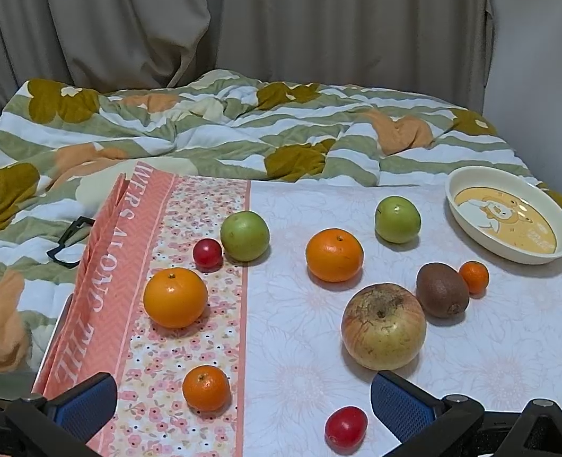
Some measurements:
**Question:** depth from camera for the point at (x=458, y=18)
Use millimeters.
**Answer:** About 1364mm

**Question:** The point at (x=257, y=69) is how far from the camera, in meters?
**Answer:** About 1.540m

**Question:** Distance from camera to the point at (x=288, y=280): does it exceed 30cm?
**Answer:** Yes

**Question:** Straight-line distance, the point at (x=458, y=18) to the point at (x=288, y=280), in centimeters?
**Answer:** About 153.2cm

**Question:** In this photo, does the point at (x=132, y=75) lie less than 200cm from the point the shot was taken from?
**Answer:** Yes

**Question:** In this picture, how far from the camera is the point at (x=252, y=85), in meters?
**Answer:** About 1.364m

